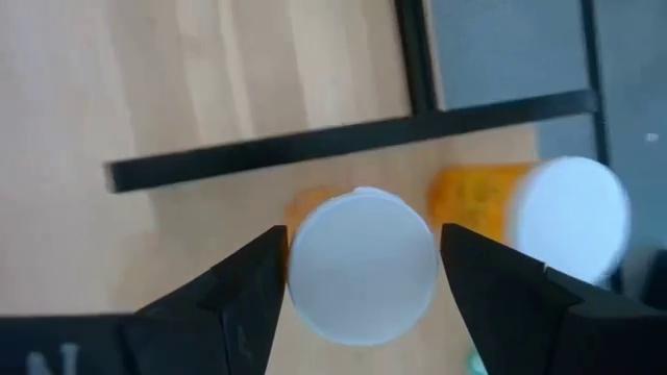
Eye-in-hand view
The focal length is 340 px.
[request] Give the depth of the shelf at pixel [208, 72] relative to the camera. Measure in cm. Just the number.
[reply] 28.2
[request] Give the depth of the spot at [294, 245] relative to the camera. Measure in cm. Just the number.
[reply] 8.3
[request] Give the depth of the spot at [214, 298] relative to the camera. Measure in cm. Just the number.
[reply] 6.2
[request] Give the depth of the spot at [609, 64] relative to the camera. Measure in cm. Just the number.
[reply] 140.8
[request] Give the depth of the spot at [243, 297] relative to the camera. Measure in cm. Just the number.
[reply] 6.8
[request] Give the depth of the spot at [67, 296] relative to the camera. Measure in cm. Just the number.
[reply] 26.8
